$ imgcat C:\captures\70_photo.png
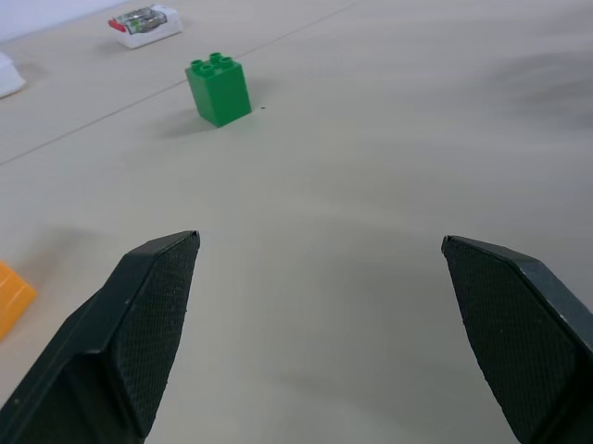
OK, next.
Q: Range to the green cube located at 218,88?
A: 11 inches
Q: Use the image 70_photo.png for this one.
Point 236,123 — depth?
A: 11 inches
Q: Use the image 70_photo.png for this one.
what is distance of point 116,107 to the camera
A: 13 inches
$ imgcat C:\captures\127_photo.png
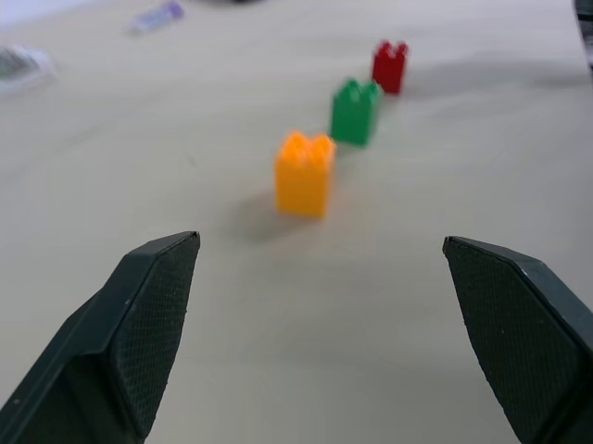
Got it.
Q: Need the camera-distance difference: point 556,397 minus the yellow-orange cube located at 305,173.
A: -6 inches
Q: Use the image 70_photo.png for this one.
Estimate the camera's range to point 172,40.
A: 19 inches
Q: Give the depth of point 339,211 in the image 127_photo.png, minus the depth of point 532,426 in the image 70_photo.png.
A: 6 inches
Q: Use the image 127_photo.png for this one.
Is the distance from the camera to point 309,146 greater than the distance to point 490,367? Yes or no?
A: yes
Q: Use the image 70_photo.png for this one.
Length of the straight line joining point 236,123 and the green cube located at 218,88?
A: 1 inch
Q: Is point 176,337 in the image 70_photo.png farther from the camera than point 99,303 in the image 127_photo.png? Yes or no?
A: yes
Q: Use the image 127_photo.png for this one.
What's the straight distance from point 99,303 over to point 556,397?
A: 3 inches
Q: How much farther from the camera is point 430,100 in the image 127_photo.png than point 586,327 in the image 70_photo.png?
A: 11 inches
